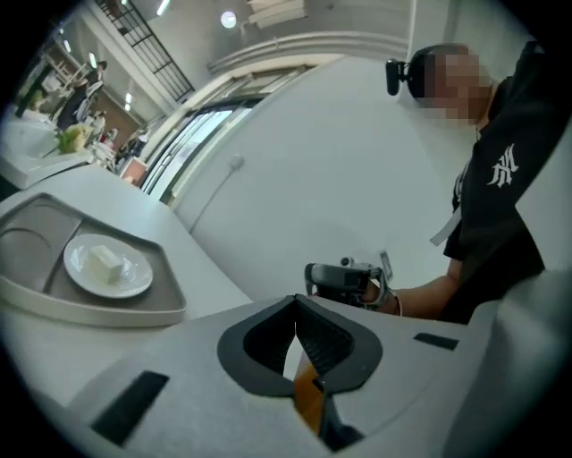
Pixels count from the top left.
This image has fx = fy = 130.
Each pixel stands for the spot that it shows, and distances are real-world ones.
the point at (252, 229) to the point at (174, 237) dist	15.0 inches
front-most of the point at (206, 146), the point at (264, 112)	the point at (264, 112)
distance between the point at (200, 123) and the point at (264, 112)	93.9 inches
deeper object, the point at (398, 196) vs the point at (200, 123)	the point at (200, 123)
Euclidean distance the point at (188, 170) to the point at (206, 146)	19.3 inches
